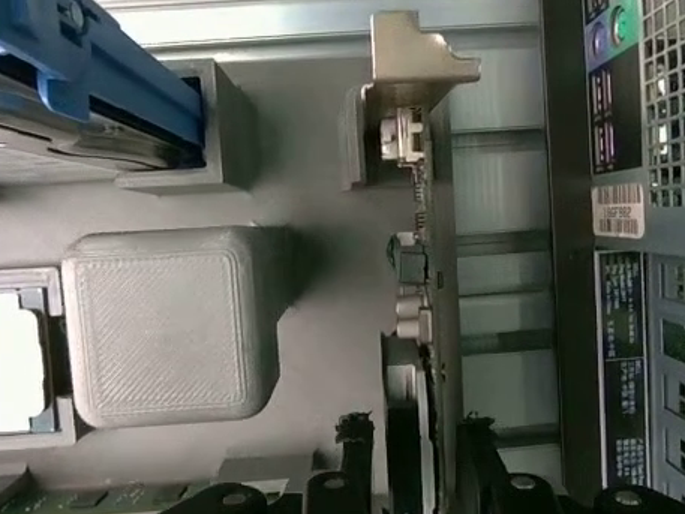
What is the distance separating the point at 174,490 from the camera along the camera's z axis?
22.1 centimetres

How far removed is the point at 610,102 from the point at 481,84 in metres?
0.050

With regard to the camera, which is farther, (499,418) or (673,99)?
(499,418)

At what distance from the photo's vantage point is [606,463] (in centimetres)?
21.7

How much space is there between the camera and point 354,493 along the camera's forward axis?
102mm

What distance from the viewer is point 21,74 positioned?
0.093m

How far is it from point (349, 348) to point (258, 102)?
98 millimetres

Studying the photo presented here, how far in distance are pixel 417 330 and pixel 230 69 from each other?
0.128 m

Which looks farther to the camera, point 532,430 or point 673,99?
point 532,430

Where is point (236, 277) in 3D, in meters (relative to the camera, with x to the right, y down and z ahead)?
(-0.015, 0.003, 0.084)

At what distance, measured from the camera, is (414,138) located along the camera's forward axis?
14.6 cm

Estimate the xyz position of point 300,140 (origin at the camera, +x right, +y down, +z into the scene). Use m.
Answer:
(-0.015, -0.043, 0.222)

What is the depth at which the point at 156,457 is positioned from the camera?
22.9cm

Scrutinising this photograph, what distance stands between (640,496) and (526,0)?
18.5cm

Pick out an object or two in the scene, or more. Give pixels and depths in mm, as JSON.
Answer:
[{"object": "gpu", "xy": [424, 295], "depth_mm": 152}]

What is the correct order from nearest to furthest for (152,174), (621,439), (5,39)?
(5,39) < (152,174) < (621,439)

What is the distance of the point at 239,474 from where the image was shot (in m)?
0.213

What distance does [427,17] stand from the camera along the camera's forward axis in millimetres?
221
